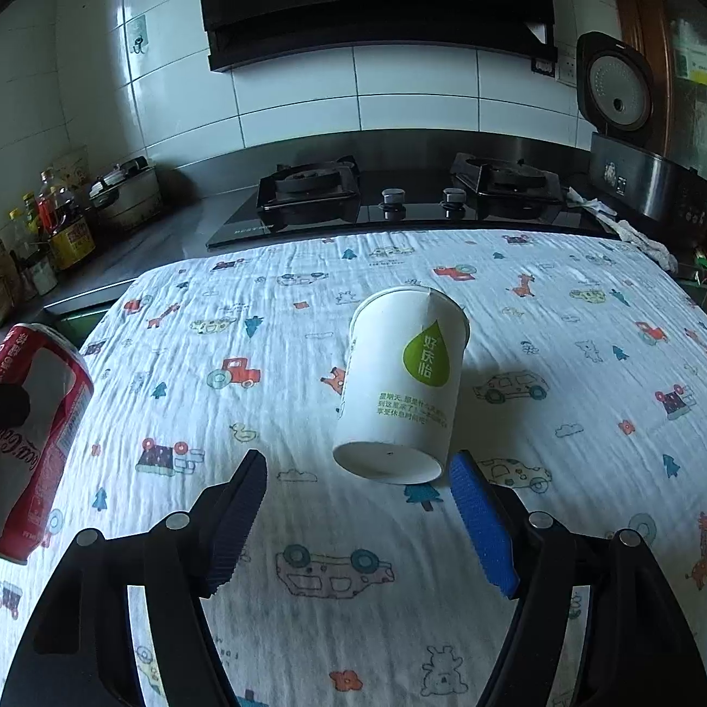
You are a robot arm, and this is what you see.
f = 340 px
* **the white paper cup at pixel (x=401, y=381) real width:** 2.2 inches
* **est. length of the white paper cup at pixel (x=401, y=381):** 4.0 inches
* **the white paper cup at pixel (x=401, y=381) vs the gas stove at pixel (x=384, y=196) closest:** The white paper cup
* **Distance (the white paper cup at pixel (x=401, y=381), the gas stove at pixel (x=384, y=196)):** 18.2 inches
